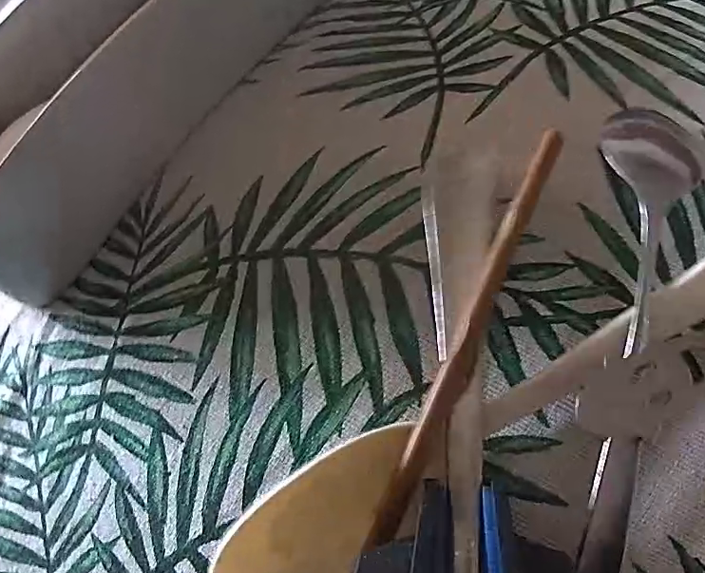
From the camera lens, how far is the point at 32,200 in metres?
0.167

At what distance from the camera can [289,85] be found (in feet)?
0.682

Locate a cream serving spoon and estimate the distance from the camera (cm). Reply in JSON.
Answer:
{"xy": [315, 543], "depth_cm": 11.6}

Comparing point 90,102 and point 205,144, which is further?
point 205,144

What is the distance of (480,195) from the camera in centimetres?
15.1

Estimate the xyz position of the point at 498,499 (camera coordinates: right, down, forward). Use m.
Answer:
(0.027, 0.041, 0.105)

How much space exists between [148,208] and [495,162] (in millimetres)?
119

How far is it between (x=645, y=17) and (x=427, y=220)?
4.75 inches

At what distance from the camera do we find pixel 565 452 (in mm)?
122

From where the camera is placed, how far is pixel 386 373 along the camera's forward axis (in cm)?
14.5

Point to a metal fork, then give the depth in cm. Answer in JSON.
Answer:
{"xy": [467, 476], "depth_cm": 11.8}

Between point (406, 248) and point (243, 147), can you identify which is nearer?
point (406, 248)

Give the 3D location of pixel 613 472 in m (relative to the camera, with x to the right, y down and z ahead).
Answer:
(0.057, 0.041, 0.115)

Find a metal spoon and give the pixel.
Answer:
[648, 162]

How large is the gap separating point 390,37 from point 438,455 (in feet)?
0.508

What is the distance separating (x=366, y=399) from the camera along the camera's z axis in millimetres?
143

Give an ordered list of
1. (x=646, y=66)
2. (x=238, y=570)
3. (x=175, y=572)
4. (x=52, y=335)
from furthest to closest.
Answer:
(x=52, y=335), (x=646, y=66), (x=175, y=572), (x=238, y=570)

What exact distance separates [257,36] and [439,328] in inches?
5.65

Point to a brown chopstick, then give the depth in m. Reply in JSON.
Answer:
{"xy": [486, 305], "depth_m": 0.133}

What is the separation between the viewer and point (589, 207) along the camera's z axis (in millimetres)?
150

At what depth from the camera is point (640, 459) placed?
0.116 metres

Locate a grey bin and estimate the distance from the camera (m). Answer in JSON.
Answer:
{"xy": [154, 29], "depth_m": 0.174}
